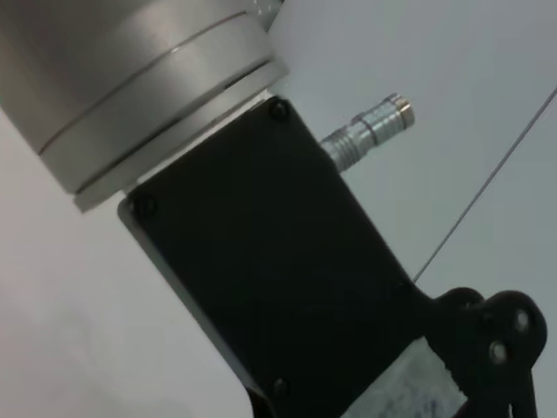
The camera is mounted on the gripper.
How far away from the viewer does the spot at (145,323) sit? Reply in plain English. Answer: The spot at (145,323) sits about 38.2 cm away.
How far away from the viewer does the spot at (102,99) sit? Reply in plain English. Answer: The spot at (102,99) sits about 14.7 cm away.
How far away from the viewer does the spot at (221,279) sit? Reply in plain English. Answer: The spot at (221,279) sits about 15.1 cm away.
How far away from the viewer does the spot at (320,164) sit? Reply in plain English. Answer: The spot at (320,164) sits about 15.7 cm away.
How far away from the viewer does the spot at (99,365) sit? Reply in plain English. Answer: The spot at (99,365) sits about 35.2 cm away.
